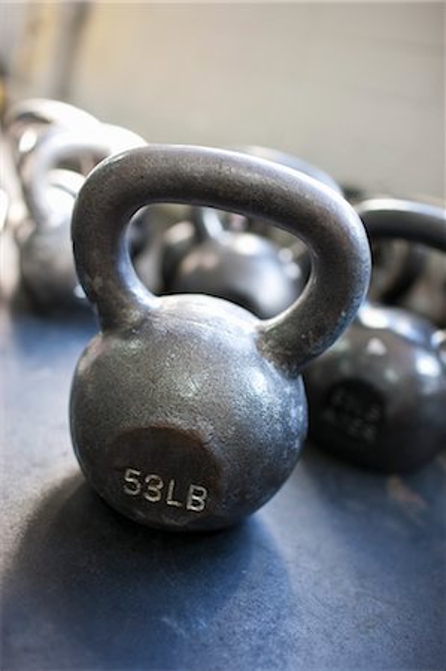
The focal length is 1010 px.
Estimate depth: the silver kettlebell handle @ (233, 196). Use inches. I'd say 26.6 inches.
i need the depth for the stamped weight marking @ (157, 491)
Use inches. It's about 28.0 inches away.
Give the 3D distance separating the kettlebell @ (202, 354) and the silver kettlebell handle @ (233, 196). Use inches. Approximately 4.4 inches.
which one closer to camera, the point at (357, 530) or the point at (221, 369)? The point at (221, 369), I think.
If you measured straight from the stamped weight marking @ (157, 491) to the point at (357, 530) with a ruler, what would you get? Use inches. Straight line: 8.5 inches.
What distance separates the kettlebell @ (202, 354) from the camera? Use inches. Around 27.8 inches.
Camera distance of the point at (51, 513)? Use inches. 29.8 inches.
